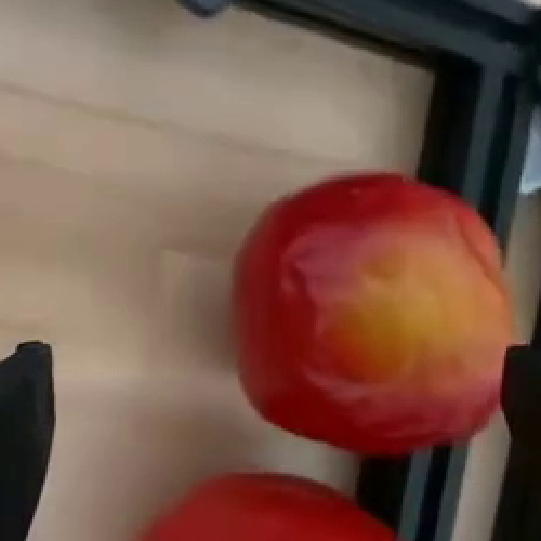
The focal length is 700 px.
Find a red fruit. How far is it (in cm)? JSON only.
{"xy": [371, 291], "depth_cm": 13.9}
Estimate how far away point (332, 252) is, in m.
0.142
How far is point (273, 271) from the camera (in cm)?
14.4
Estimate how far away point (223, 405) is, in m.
0.182
